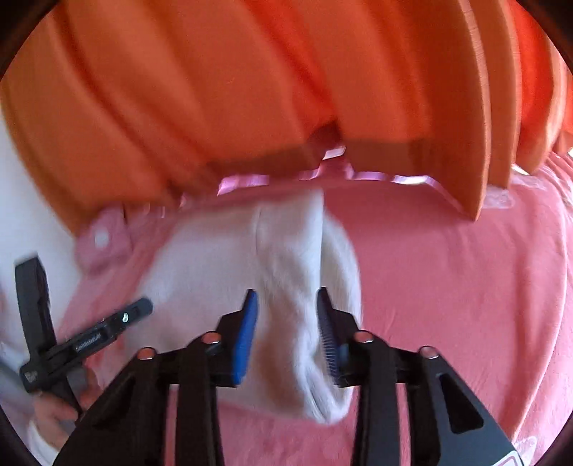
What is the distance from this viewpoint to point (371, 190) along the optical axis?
0.987 feet

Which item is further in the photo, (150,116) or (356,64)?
(150,116)

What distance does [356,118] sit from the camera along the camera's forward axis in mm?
268

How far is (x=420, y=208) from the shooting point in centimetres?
25.1

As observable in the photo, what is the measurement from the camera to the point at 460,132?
0.177m

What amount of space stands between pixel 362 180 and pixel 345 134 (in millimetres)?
75

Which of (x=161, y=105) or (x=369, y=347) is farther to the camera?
(x=161, y=105)

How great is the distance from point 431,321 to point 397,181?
21.7cm

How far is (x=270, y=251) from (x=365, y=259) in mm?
106

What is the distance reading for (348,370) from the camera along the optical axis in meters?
0.069

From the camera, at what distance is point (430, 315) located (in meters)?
0.166

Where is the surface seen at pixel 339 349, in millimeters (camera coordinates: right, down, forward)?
(20, 41, 76)

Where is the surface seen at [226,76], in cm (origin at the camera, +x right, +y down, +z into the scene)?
(-8.9, -24.4, 24.9)

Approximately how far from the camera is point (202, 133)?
0.331 meters

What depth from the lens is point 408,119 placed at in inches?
9.25

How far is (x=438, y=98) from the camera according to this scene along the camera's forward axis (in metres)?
0.181

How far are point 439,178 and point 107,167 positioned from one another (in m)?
0.610

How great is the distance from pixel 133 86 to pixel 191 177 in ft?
0.744

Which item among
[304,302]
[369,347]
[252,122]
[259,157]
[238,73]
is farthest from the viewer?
[259,157]

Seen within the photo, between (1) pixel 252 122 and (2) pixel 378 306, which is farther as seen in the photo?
(1) pixel 252 122

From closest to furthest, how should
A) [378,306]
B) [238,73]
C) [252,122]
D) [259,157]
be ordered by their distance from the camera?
[378,306], [238,73], [252,122], [259,157]

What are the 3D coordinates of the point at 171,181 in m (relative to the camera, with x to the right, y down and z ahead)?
(-0.255, -0.134, 0.424)

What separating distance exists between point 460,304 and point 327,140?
0.327m
